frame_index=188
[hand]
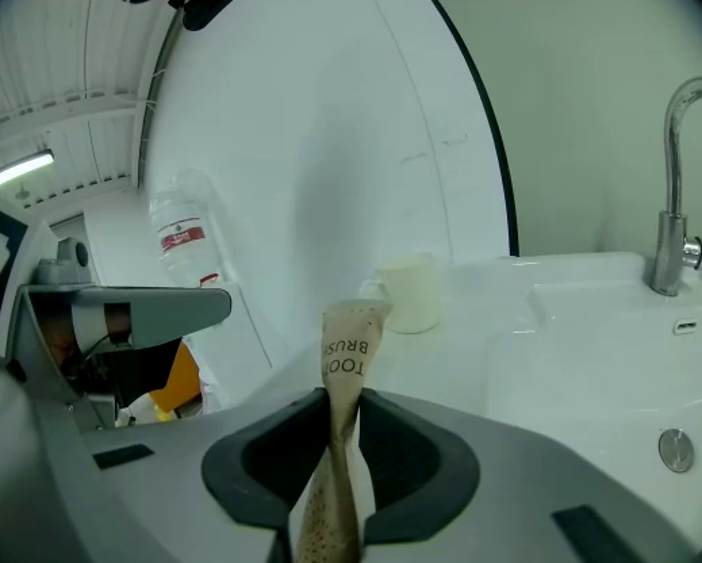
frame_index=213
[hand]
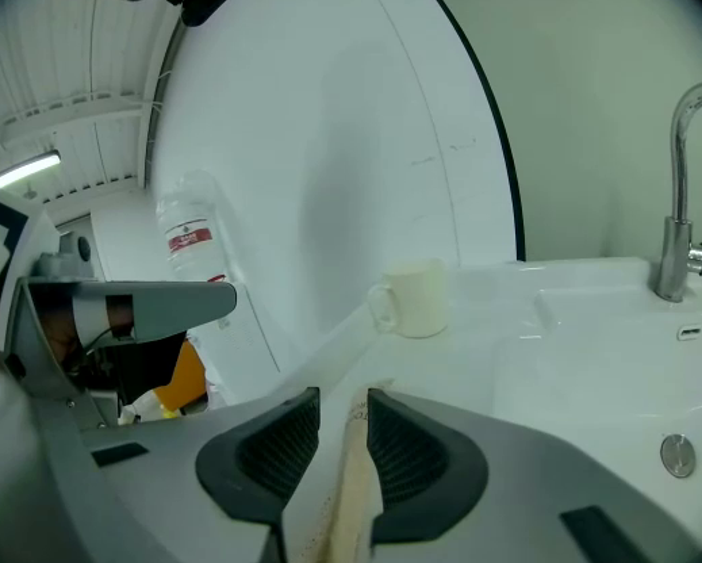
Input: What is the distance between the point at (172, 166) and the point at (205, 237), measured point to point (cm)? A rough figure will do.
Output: Approximately 111cm.
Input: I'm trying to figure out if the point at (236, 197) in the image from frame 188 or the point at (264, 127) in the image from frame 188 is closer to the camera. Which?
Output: The point at (264, 127) in the image from frame 188, by the look of it.
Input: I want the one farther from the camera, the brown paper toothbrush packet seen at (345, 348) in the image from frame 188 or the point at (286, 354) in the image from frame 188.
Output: My answer is the point at (286, 354) in the image from frame 188.
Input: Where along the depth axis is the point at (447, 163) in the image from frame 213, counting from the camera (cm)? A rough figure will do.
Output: Its depth is about 29cm.
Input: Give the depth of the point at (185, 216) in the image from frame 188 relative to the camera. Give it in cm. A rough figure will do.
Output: The depth is 72cm.
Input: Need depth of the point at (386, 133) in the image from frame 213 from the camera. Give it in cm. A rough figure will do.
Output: The point at (386, 133) in the image from frame 213 sits about 33cm away.
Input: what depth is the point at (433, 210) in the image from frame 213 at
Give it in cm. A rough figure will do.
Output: It's 34cm away.
